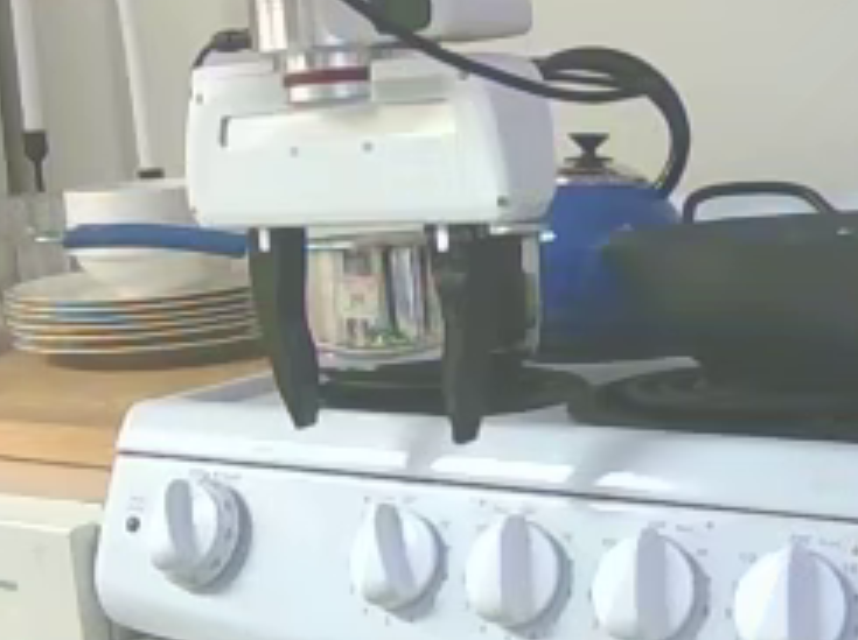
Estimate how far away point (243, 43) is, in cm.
67.0
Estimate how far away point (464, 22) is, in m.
0.572
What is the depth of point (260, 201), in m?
0.659
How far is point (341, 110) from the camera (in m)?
0.627
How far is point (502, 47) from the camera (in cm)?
59.4
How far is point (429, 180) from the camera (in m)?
0.600
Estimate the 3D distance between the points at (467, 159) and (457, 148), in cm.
0.7
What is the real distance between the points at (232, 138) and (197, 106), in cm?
2.5
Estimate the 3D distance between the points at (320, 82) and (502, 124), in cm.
9.3
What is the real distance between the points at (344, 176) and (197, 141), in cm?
9.6
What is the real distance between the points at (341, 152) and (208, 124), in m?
0.087
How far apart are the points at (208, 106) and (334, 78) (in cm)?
9.3
